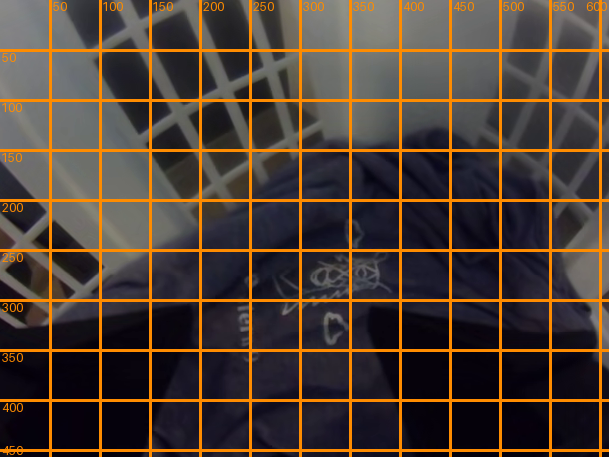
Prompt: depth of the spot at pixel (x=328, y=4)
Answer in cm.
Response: It's 10.6 cm away.

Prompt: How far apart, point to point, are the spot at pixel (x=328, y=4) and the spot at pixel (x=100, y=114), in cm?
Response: Roughly 10.2 cm.

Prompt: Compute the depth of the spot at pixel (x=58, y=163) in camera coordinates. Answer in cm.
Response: The camera is 8.4 cm from the spot at pixel (x=58, y=163).

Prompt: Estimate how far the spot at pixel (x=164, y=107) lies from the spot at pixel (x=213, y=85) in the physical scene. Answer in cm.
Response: It's about 2.2 cm.

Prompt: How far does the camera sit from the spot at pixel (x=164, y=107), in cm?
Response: It's 10.3 cm away.

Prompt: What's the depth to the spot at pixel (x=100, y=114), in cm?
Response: It's roughly 8.6 cm from the lens.

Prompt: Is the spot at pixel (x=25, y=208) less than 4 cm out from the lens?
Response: no

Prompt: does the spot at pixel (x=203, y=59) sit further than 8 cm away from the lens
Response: yes

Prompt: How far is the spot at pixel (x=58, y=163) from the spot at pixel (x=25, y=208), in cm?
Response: It comes to 2.4 cm.

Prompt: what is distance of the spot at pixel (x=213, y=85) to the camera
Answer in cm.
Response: The spot at pixel (x=213, y=85) sits about 11.1 cm away.

